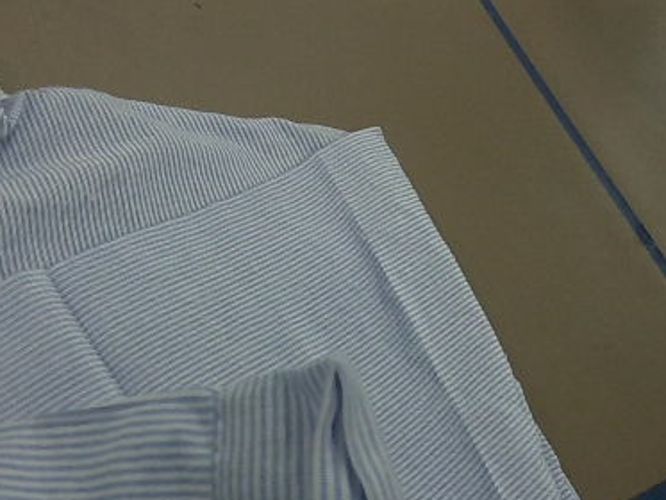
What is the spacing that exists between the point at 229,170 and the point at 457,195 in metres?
0.13

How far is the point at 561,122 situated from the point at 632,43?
0.476 ft

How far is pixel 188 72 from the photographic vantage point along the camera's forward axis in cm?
41.4

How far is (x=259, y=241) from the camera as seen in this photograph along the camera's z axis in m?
0.37

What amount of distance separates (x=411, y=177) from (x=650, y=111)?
232 millimetres

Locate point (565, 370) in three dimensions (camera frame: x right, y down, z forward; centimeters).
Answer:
(11.3, 5.9, 39.7)

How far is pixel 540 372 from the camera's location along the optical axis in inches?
15.34

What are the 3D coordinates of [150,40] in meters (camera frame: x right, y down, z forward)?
(-0.089, -0.102, 0.417)

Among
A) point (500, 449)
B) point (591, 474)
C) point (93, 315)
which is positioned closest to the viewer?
point (93, 315)

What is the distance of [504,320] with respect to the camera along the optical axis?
1.311 feet

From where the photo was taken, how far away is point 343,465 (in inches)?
8.42

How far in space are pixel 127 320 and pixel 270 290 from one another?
0.206ft

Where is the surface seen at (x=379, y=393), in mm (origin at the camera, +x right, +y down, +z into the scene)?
(19, 60, 344)

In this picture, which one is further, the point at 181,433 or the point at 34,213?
the point at 34,213

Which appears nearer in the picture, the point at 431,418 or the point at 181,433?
the point at 181,433

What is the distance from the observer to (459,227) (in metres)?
0.42

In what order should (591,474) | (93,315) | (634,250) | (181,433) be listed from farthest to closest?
(634,250) → (591,474) → (93,315) → (181,433)

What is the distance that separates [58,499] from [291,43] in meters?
0.28

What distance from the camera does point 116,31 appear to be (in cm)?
41.1

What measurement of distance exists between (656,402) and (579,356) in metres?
0.05

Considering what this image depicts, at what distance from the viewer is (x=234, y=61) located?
432 mm

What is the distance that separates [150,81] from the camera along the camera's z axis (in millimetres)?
401

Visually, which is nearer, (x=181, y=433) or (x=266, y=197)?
(x=181, y=433)
